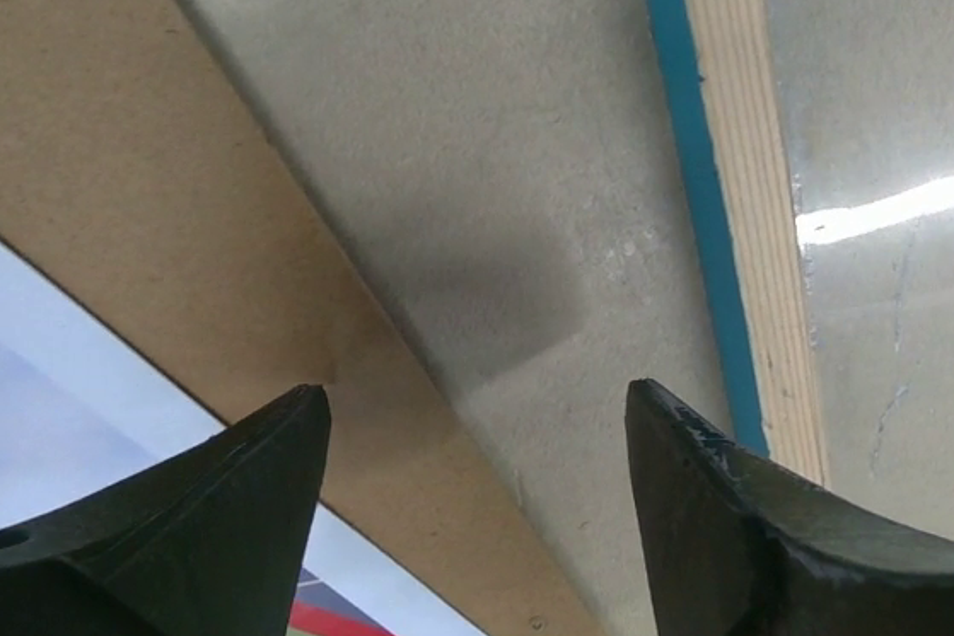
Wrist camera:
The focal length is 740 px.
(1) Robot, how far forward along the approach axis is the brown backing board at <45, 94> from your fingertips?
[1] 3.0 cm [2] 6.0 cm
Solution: 1
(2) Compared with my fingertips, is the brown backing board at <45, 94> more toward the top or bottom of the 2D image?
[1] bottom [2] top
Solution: 2
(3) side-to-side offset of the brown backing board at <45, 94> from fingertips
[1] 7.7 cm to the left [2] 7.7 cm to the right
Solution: 1
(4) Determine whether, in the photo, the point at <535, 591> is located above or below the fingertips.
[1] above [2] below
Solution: 2
